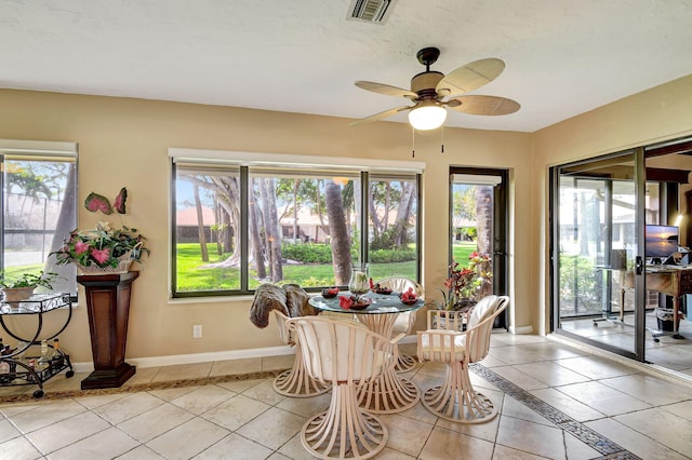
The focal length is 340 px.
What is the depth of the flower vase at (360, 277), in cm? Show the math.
Edges: (360, 265), (360, 295)
True span: about 25.2 cm
Span in pixels = 295 - 265 = 30 px
Depth = focal length * true span / span in pixels = 340 * 25.2 / 30 = 285.6 cm
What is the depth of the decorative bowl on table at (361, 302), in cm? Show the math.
Edges: (351, 302), (371, 302)
True span: about 14.7 cm
Span in pixels = 371 - 351 = 20 px
Depth = focal length * true span / span in pixels = 340 * 14.7 / 20 = 249.9 cm
